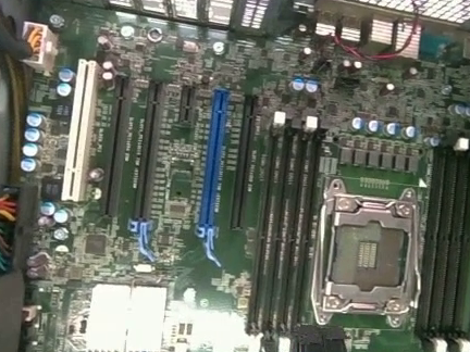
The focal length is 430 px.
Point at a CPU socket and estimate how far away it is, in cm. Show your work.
Location: (366, 253)
Opposite edges: (364, 313), (368, 196)
Size in the image = √((368 - 364)² + (313 - 196)²) = 117 px
Physical size ≈ 8.4 cm
Distance from the camera = focal length × physical size / size in the image = 430 × 8.4 / 117 = 30.9 cm
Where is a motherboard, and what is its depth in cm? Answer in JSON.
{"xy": [237, 185], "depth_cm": 28.9}
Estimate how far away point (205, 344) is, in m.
0.284
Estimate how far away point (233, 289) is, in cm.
28.8
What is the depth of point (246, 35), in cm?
29.2
